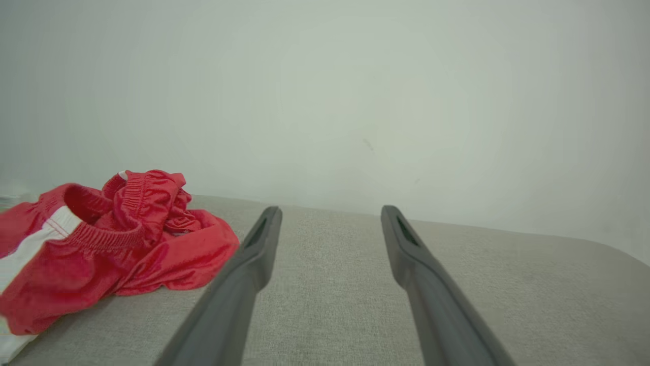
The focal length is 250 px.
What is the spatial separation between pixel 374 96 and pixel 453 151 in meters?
0.263

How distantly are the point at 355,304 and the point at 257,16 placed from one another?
0.590 meters

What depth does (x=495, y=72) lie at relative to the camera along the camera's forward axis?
1.953 ft

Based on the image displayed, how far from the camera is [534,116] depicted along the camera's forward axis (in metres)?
0.634

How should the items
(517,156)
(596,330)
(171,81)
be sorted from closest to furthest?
(596,330)
(171,81)
(517,156)

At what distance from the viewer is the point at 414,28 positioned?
1.836 ft

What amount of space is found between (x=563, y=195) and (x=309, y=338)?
2.954 feet

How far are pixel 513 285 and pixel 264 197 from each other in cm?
57.2

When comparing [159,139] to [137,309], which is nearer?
[137,309]

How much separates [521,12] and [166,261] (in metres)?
0.821

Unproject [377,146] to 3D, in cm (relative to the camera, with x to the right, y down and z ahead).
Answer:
(14.4, -8.1, 66.0)

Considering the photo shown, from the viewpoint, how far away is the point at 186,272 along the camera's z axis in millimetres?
246

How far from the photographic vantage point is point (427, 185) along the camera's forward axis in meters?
0.705

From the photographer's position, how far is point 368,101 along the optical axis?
0.616 metres

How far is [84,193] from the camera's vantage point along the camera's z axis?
0.767 feet

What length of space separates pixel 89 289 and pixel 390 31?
2.143 ft

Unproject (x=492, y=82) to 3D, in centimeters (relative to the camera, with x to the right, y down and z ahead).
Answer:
(41.8, -23.4, 60.4)

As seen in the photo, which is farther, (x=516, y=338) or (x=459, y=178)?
(x=459, y=178)

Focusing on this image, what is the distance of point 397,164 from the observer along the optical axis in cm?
67.9

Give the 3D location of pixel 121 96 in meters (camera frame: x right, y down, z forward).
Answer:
(-0.489, -0.199, 0.599)

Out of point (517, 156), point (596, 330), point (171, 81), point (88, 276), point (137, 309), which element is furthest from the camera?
point (517, 156)

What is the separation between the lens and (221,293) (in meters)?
0.064

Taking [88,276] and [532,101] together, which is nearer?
[88,276]
